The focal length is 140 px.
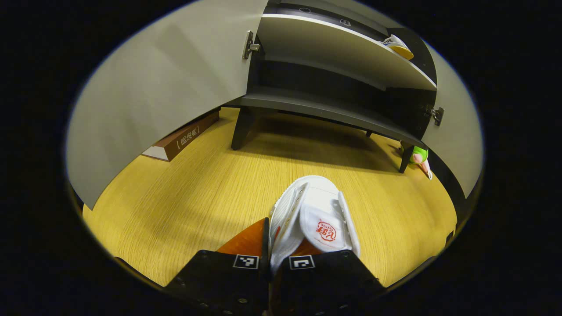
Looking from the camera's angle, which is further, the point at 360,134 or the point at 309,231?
the point at 360,134

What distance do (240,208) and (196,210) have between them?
6.3cm

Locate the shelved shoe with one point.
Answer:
(398,44)

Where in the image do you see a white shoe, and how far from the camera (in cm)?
(318,214), 12.1 cm

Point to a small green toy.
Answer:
(417,155)

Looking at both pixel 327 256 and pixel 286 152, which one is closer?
pixel 327 256

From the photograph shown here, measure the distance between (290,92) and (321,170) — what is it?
8.43 inches

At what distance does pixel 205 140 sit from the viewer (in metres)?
0.304

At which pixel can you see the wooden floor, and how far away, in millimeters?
(197, 197), 173 millimeters

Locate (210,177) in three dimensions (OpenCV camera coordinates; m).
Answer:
(-0.114, 0.034, 0.210)

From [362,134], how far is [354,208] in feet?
1.371

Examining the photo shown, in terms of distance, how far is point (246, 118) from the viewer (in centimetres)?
26.8

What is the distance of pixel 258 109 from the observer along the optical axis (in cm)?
25.7

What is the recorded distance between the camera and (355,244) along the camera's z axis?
0.083 m

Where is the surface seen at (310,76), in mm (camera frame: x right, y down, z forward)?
(95, -296, 360)

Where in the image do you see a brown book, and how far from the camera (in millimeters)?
(181, 137), 256 millimeters

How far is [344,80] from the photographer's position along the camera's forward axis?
35.7cm

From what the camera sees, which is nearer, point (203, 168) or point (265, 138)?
point (203, 168)

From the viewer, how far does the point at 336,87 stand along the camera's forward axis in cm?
37.6

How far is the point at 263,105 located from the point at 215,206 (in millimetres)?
180

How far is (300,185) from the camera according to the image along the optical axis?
0.169 m

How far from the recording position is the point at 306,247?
0.275 ft
